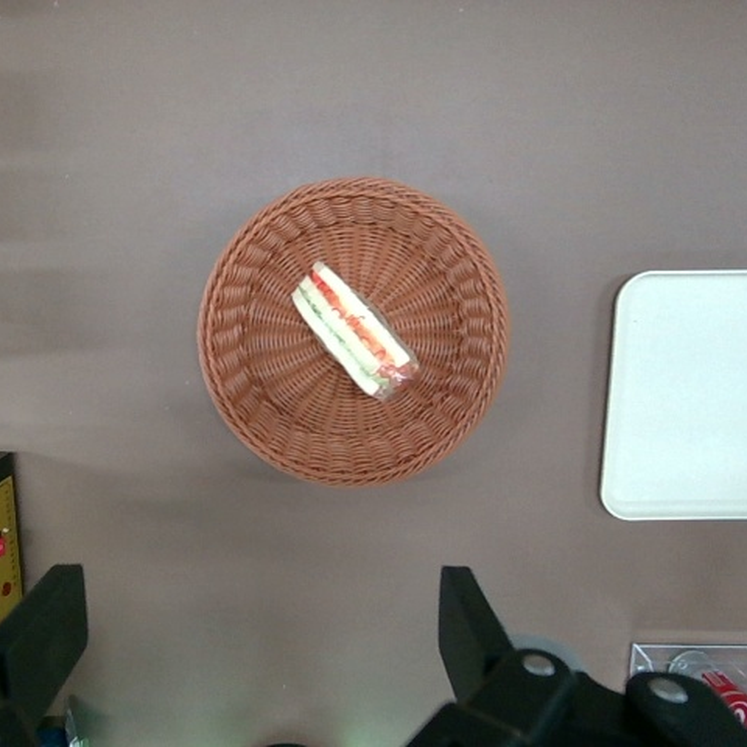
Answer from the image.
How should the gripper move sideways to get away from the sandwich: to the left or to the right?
Left.

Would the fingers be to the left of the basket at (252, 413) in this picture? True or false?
False.

